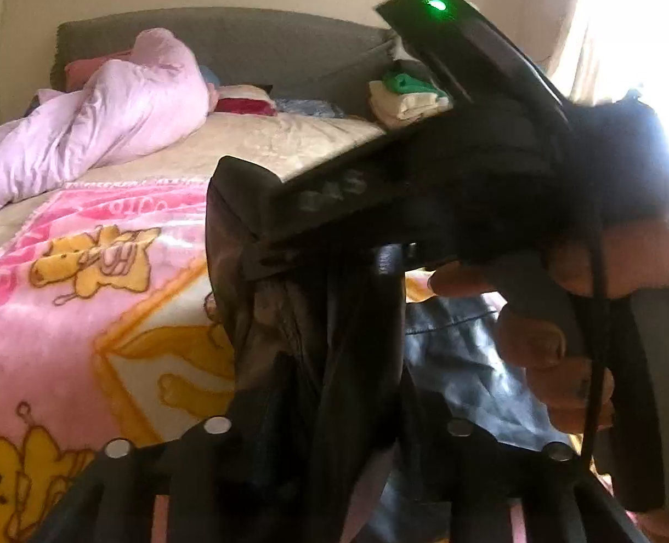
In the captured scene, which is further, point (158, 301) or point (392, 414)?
point (158, 301)

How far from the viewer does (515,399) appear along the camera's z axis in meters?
0.267

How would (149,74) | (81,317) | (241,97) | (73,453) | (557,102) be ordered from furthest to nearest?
(241,97) → (149,74) → (81,317) → (73,453) → (557,102)

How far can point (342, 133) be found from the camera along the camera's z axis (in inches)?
54.26

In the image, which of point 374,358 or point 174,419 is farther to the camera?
point 174,419

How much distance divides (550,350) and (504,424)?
0.705 feet

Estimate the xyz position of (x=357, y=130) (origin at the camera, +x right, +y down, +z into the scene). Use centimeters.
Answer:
(10.5, -66.4, 149.3)

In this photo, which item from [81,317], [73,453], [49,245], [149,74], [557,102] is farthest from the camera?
[149,74]

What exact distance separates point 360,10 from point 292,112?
36.49 inches

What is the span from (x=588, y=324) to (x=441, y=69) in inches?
3.25

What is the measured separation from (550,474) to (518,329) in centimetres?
4.7

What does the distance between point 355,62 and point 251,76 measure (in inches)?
24.11

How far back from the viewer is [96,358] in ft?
0.911

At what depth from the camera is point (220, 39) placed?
59.50 inches

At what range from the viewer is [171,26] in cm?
140.0

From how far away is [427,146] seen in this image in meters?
0.066

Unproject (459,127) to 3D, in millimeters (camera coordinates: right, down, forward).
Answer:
(26, -30, 62)

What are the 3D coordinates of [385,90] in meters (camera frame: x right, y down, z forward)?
(0.282, -1.021, 1.696)

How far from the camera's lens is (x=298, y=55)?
166.4 cm

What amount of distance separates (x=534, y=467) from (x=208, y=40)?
6.966 ft

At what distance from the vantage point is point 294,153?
1.021 meters

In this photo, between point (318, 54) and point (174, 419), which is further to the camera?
point (318, 54)

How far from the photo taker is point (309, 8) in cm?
162.7
